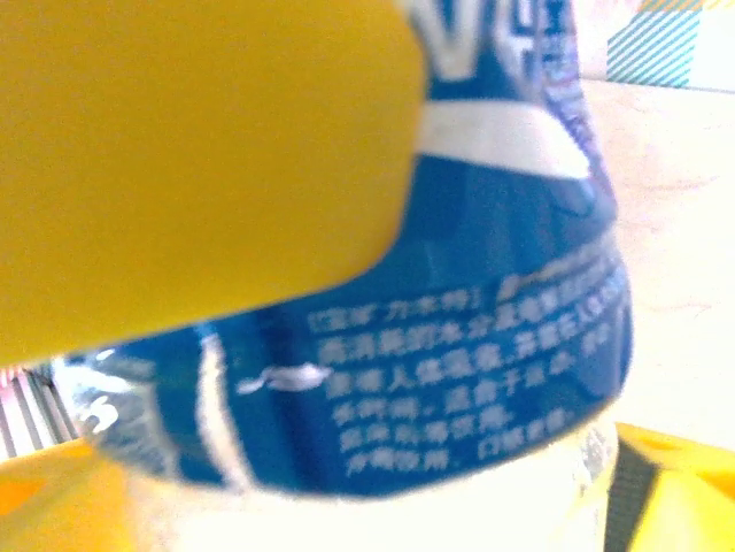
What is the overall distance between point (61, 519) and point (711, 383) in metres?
0.381

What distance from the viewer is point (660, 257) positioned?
1.253 ft

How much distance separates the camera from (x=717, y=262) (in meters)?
0.361

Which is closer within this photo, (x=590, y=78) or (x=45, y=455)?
(x=45, y=455)

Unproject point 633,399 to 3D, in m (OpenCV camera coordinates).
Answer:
(0.196, 0.088, 0.324)

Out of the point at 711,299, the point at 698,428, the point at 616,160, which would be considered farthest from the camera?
the point at 616,160

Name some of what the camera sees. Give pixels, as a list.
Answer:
- blue-labelled bottle [459, 346]

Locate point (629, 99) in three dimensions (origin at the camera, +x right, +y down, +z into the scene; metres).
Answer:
(0.304, -0.202, 0.507)

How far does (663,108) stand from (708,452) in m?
0.528

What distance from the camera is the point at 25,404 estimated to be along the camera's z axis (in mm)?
580

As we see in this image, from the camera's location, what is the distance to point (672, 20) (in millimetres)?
457

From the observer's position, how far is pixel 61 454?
0.254ft

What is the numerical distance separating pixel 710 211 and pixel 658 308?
112mm

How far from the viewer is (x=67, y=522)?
0.223 ft

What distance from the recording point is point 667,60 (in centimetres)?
48.4

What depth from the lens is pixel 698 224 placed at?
38.6 cm

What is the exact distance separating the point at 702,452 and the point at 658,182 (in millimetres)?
437

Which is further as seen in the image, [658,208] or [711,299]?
[658,208]
